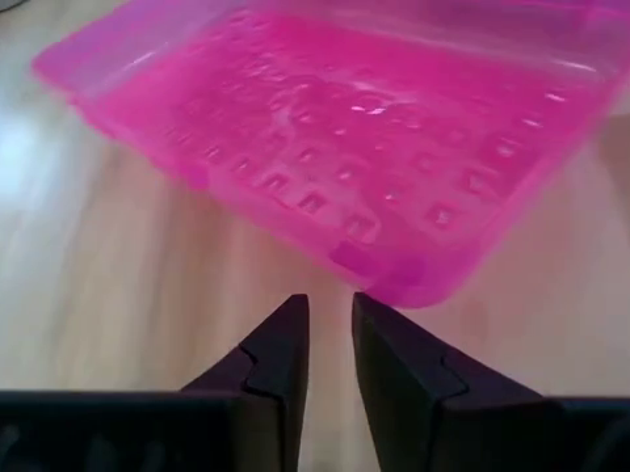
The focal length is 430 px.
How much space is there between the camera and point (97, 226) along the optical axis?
20.2 centimetres

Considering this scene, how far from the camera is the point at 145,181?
20.9 cm

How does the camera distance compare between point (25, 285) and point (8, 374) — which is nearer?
point (8, 374)

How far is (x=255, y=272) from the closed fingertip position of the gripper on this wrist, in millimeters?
61

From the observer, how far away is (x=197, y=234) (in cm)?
18.1

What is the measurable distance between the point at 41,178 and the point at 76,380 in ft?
0.45

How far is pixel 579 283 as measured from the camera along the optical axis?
0.421ft

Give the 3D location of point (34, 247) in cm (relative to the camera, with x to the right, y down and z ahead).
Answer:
(-14.4, 0.6, 21.0)

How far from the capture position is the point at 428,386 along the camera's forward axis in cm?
6.2

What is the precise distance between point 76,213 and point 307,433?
16.3 centimetres

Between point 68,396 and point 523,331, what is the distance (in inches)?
4.86

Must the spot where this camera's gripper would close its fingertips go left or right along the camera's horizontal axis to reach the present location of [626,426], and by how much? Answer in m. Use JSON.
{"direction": "right", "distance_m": 0.022}

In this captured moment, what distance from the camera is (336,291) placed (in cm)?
15.0

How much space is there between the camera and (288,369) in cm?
6.6

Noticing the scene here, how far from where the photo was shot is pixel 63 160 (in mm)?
241

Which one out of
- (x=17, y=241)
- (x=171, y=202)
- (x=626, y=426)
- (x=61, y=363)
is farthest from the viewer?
(x=17, y=241)

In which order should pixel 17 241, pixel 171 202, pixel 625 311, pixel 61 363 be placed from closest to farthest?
1. pixel 625 311
2. pixel 61 363
3. pixel 171 202
4. pixel 17 241

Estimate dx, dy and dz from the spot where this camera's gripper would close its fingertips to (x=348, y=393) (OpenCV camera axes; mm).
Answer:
(6, 29, 22)

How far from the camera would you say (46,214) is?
22.0 centimetres

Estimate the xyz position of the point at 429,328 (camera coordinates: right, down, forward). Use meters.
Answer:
(0.036, 0.029, 0.135)

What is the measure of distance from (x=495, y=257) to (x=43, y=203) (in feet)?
0.74

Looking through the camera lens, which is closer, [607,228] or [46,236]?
[607,228]

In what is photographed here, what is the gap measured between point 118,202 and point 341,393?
5.70 inches

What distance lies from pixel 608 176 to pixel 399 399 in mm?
117

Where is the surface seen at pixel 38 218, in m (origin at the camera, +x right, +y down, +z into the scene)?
(-0.149, -0.010, 0.221)

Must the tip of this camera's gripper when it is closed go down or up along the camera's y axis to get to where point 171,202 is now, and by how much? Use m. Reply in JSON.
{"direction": "up", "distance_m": 0.036}
